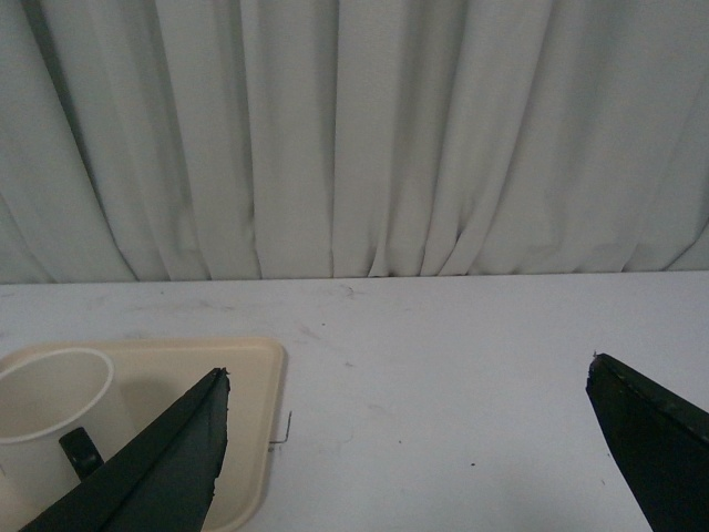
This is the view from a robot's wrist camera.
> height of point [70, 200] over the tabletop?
13.5 centimetres
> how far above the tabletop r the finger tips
26.6 centimetres
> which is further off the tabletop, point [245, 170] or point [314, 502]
Point [245, 170]
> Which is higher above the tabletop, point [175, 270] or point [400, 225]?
Point [400, 225]
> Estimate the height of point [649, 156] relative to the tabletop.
18.4 centimetres
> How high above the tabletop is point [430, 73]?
27.4 centimetres
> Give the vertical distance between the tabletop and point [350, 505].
0.0 centimetres
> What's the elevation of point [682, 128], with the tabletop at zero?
21.7 centimetres
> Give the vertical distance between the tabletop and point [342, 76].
27.5 centimetres
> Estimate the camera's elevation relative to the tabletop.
33.7 centimetres
